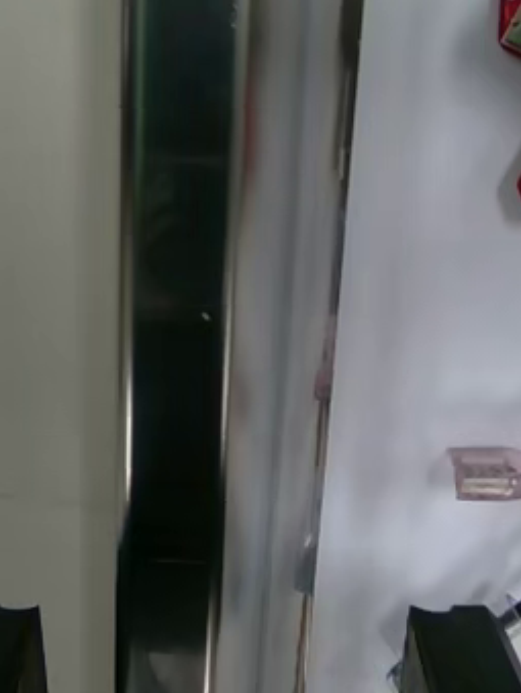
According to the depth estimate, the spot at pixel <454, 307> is 107 millimeters from the camera.
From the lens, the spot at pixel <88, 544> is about 127 millimeters away.
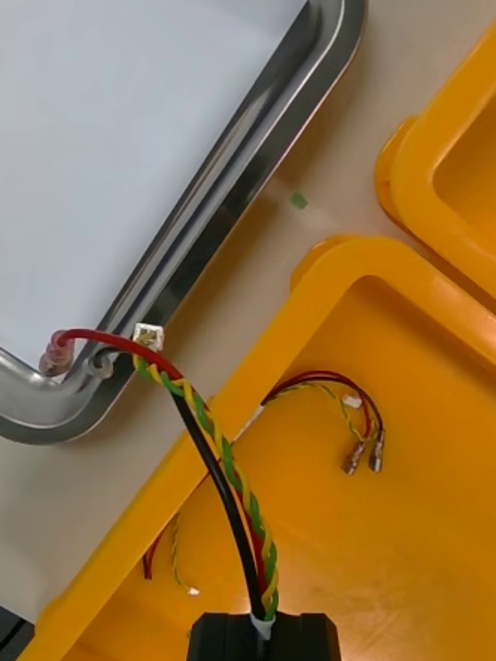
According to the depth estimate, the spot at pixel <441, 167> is 269 millimeters from the camera.
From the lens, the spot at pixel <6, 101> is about 261 millimeters away.
